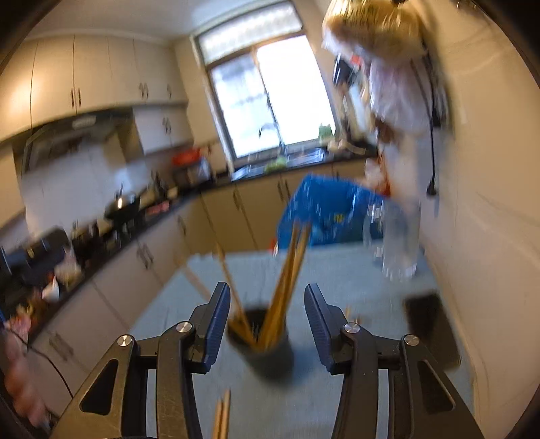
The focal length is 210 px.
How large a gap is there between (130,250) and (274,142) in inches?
63.54

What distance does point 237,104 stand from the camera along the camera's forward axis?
184.5cm

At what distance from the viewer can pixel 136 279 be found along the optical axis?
1.027 m

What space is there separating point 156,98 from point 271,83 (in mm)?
1089

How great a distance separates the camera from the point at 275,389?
24.5cm

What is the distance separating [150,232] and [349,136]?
170.6 cm

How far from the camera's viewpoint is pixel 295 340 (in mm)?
320

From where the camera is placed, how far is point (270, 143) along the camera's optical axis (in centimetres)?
195.4

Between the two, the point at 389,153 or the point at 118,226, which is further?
the point at 118,226

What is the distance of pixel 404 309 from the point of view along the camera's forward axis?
0.959 ft

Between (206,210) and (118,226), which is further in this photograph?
(206,210)

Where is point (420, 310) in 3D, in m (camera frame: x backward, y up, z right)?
(-0.267, -0.134, 0.267)

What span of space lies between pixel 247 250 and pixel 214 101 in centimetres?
158.0

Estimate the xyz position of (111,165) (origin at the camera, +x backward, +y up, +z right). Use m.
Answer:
(-1.336, 0.583, -1.327)

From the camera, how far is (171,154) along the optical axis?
2.000 metres

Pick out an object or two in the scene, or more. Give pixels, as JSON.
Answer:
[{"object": "clear glass mug", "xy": [392, 243]}]

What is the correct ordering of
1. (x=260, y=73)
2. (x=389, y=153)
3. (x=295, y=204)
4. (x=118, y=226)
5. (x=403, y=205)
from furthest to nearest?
(x=260, y=73)
(x=118, y=226)
(x=389, y=153)
(x=295, y=204)
(x=403, y=205)

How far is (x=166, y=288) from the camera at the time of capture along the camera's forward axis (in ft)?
1.838
